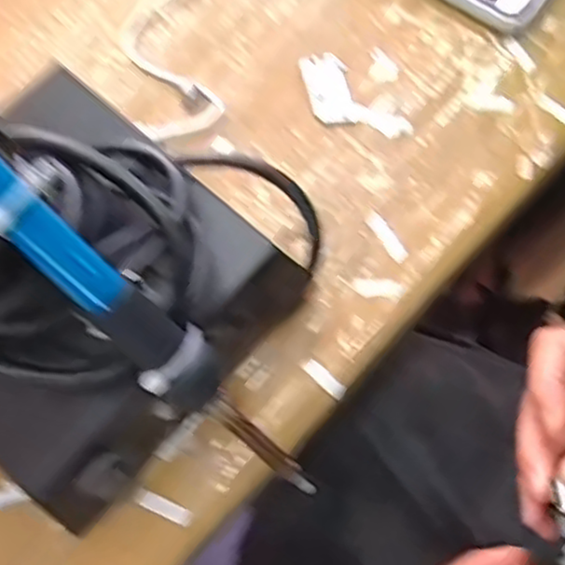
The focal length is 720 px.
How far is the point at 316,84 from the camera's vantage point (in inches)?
13.32

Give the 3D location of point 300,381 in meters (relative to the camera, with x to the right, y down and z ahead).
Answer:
(0.008, 0.041, 0.304)

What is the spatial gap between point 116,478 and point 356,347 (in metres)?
0.108

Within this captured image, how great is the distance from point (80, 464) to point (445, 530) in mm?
297

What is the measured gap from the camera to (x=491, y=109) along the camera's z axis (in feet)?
1.088

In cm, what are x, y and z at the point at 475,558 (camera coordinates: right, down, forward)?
(8.5, 12.0, 31.3)

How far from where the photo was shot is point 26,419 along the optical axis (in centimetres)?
26.9

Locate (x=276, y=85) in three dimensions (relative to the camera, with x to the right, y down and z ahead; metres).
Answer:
(-0.002, -0.095, 0.346)

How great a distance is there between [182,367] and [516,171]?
0.181 meters

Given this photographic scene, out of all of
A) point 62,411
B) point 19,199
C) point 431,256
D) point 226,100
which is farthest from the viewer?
point 226,100

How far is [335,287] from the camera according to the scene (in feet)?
1.036

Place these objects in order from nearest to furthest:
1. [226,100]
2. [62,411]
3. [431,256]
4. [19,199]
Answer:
[19,199] → [62,411] → [431,256] → [226,100]

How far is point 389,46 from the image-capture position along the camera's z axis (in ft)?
1.136

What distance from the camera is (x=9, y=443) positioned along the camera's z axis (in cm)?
26.3

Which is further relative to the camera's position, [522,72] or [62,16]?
[62,16]

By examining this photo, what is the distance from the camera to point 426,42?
346 mm

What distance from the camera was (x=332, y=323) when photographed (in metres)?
0.312

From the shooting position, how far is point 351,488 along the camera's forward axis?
50.4 cm

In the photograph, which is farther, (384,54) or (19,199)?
(384,54)

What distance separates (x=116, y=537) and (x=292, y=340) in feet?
0.342

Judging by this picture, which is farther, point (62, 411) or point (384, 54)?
point (384, 54)

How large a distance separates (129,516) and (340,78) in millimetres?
215

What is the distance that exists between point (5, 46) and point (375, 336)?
234 millimetres
